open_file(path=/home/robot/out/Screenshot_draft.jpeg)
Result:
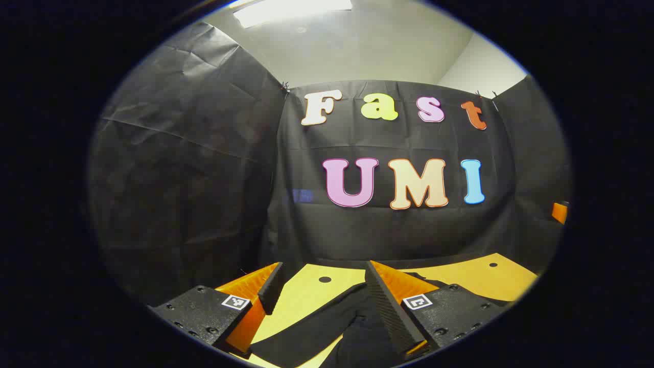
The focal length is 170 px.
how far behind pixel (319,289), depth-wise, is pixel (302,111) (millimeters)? 610 millimeters
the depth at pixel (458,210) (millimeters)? 646 millimeters
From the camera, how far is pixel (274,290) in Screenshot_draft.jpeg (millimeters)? 92 millimeters
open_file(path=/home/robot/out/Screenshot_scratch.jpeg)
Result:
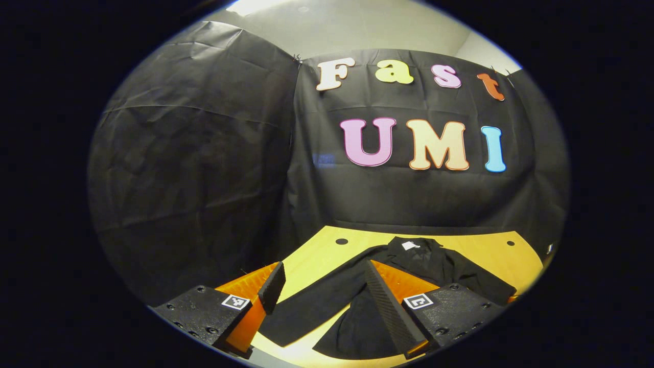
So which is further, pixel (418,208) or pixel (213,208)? pixel (418,208)
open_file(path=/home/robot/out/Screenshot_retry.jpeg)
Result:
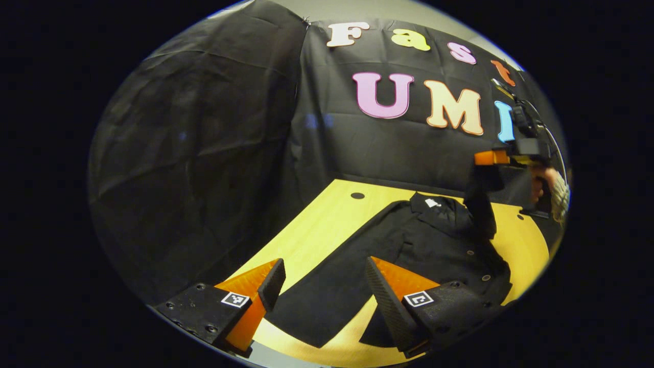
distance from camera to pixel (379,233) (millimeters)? 353 millimeters
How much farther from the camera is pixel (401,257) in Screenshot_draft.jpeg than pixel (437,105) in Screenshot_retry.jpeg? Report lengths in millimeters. 151 millimeters
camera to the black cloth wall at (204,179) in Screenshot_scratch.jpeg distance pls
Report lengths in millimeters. 435 millimeters
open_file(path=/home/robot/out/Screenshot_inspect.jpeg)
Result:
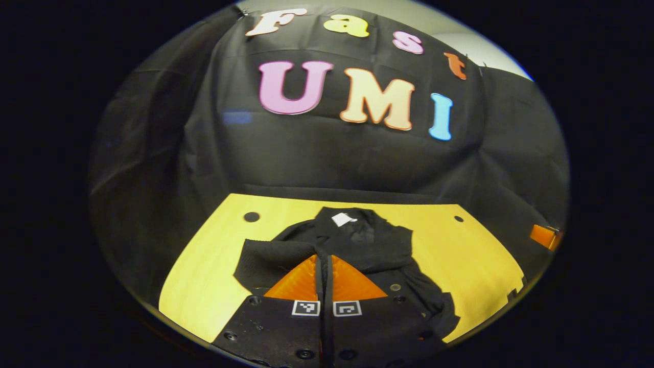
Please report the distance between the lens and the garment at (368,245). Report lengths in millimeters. 375 millimeters
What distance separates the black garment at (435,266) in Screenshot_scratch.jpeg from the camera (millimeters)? 350 millimeters
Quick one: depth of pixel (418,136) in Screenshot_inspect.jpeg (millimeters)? 607 millimeters
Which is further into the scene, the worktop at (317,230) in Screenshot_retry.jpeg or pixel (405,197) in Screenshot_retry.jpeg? pixel (405,197) in Screenshot_retry.jpeg
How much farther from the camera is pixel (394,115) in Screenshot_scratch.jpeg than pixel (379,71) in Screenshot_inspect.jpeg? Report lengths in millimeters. 238 millimeters
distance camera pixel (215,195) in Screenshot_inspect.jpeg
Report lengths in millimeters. 664 millimeters
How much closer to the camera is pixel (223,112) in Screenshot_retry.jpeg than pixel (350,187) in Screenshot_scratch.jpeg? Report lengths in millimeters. 473 millimeters
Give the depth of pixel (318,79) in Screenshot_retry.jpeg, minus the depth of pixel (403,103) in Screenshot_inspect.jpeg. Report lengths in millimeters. 177 millimeters
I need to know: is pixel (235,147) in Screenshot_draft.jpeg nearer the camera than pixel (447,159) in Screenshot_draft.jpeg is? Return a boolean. true
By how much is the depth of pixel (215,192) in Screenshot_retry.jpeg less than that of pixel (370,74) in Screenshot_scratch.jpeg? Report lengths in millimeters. 357 millimeters
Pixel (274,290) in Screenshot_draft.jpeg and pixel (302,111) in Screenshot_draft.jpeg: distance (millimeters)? 1208 millimeters
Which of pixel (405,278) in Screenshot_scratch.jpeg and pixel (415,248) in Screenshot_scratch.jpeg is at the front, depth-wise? pixel (405,278) in Screenshot_scratch.jpeg
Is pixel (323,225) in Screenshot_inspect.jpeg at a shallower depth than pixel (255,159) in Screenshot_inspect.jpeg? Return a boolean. true
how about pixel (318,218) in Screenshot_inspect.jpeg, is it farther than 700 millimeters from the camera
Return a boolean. false
